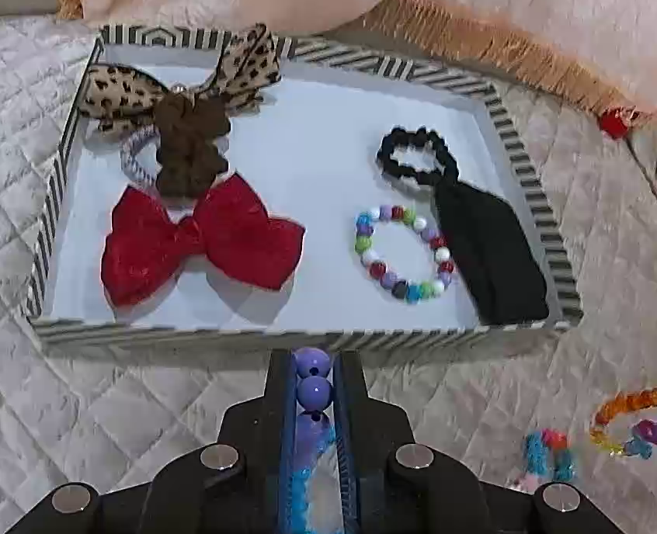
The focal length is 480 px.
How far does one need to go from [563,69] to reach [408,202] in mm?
303

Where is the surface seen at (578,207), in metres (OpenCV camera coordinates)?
(0.237, -0.055, 0.407)

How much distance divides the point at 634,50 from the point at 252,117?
0.467 metres

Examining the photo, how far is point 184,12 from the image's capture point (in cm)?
34.9

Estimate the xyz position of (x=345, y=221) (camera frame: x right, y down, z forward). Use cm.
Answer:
(1.1, -2.9, 31.0)

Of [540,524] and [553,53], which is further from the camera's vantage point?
[553,53]

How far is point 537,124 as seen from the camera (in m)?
0.456

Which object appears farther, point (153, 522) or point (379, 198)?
point (379, 198)

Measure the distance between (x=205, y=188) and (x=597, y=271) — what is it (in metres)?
0.329

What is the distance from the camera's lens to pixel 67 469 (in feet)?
0.628

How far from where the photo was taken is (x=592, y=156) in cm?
47.0

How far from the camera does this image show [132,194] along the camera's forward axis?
24.5 cm

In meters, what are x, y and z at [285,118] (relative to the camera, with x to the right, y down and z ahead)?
(-0.031, -0.109, 0.339)

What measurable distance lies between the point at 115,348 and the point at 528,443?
0.250 metres

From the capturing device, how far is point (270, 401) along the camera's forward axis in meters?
0.098

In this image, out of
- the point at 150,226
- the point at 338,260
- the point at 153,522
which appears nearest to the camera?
the point at 153,522

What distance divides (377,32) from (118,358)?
34.9 centimetres

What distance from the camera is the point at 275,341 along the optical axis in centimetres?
23.4

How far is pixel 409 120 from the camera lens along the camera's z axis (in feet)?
1.250

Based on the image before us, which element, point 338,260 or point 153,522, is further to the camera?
point 338,260

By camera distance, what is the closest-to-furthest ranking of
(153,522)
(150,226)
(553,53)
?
(153,522) < (150,226) < (553,53)

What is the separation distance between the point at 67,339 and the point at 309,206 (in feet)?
0.553

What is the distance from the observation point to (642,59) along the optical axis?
46.2 cm
